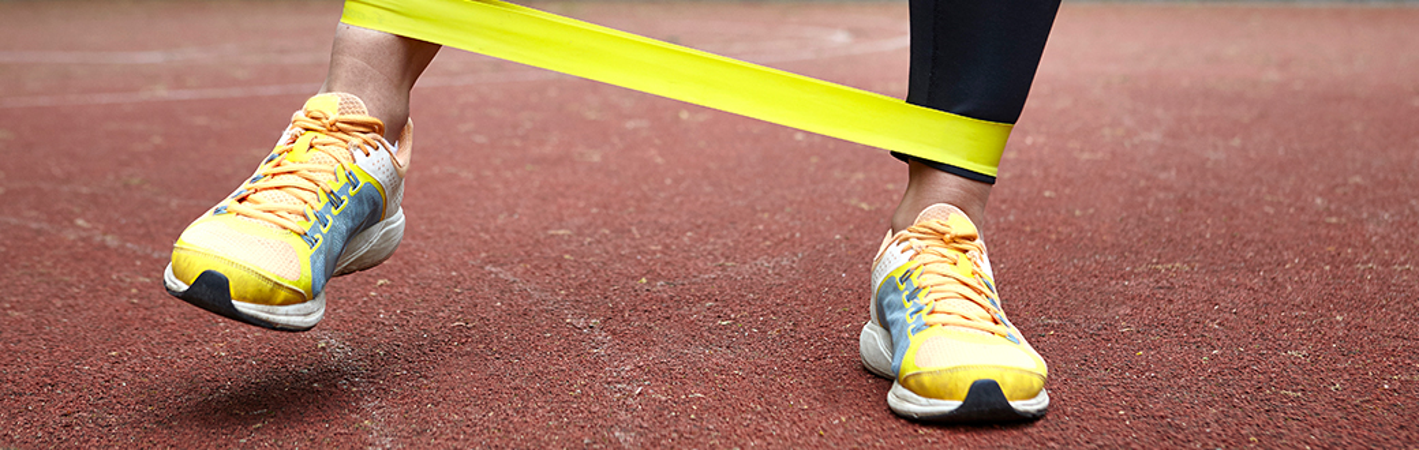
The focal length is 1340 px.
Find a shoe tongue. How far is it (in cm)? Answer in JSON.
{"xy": [310, 154], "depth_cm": 86.6}
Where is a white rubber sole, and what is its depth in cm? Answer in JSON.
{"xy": [306, 311], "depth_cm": 81.5}
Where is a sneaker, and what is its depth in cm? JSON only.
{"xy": [296, 218], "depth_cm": 83.1}
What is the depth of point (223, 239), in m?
0.79
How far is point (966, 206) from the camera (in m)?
0.90
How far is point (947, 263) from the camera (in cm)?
87.0
